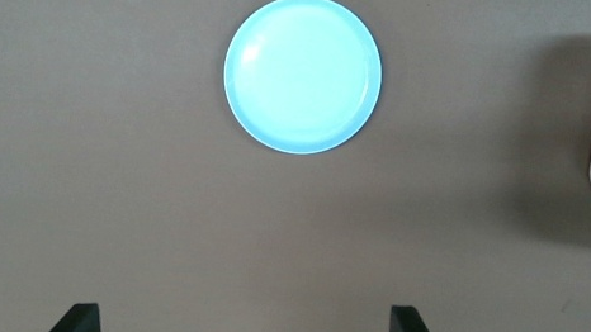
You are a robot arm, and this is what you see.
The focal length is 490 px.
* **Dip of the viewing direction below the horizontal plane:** 79°
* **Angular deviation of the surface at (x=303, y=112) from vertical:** 88°
